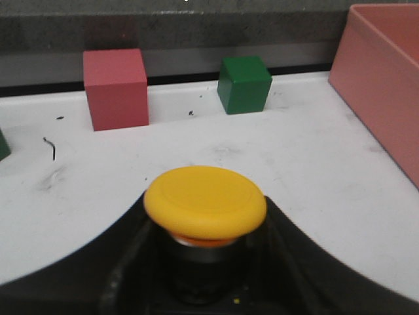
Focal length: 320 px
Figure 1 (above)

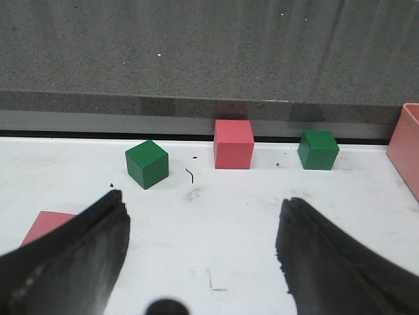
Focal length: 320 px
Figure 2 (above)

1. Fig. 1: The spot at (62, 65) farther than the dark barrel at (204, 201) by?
27.0 cm
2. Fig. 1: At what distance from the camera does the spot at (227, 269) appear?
9.3 cm
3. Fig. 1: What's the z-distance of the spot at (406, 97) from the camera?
33.1 cm
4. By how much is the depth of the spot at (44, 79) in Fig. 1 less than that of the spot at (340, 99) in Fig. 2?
18.0 cm
